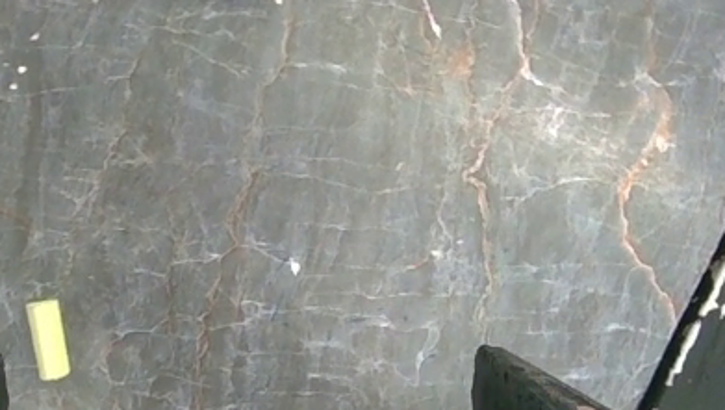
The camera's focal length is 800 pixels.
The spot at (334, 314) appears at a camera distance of 12.9 in.
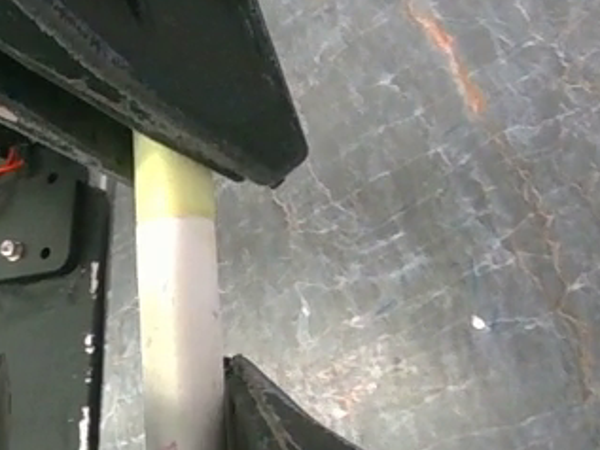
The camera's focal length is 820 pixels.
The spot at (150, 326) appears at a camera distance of 4.9 in.
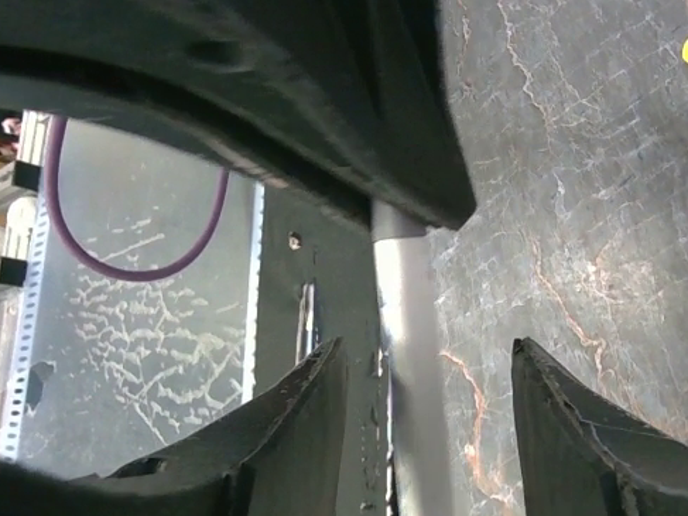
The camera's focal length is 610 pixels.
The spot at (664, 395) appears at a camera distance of 9.1 in.
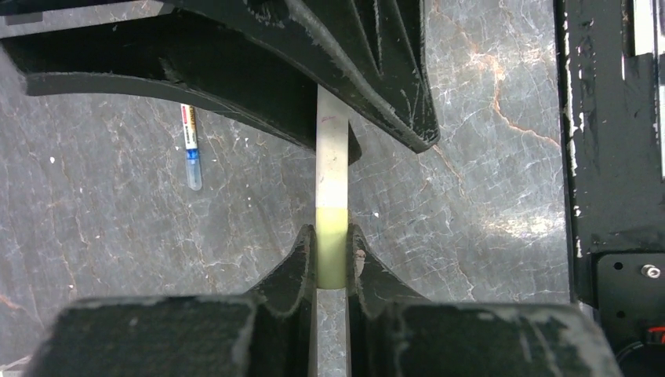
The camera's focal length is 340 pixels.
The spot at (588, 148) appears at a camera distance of 10.8 in.
